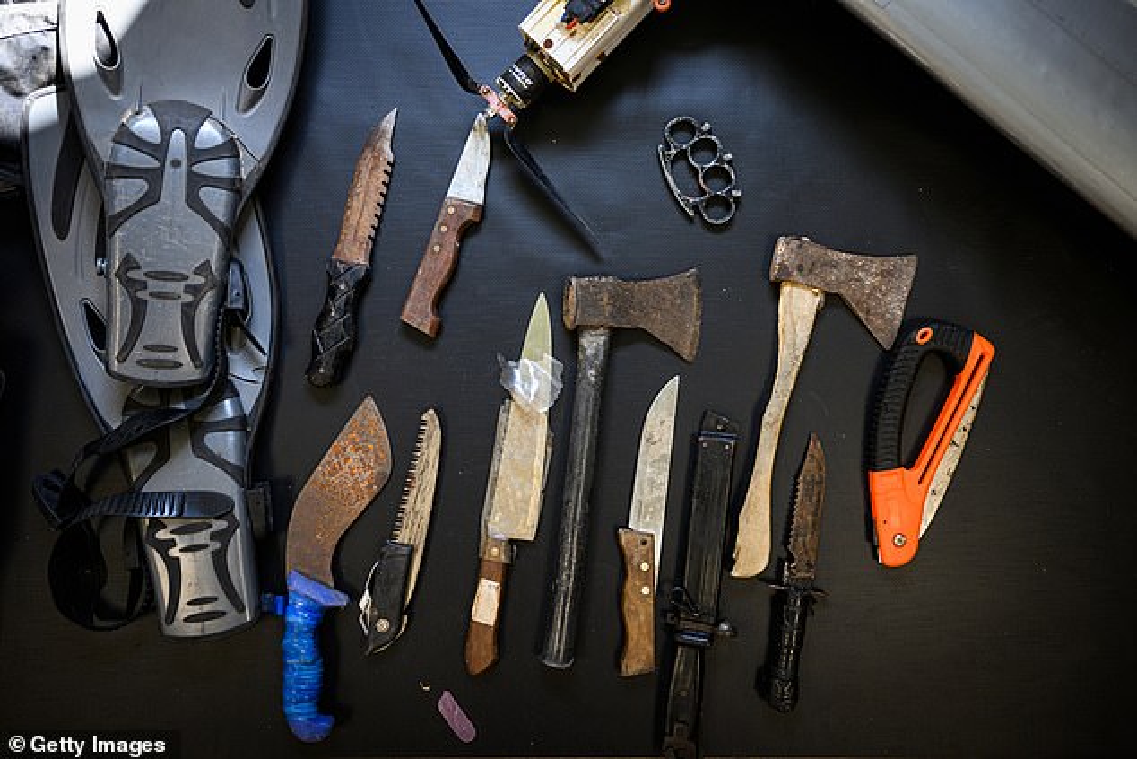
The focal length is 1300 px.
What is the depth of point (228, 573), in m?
1.205
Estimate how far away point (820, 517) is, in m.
1.254
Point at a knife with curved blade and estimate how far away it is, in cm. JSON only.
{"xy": [318, 551], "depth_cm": 123.9}
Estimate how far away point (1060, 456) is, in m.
1.275
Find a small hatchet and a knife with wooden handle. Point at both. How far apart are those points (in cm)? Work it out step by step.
Small hatchet: at (795, 331), depth ≈ 124.8 cm
Knife with wooden handle: at (646, 535), depth ≈ 124.1 cm
Gap across the image ≈ 24.2 cm
Depth gap = 124.8 − 124.1 = 0.7 cm
Distance = √(gap across the image² + depth gap²) = √(24.2² + 0.7²) = 24.2 cm
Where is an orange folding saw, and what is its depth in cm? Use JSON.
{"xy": [940, 445], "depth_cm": 124.6}
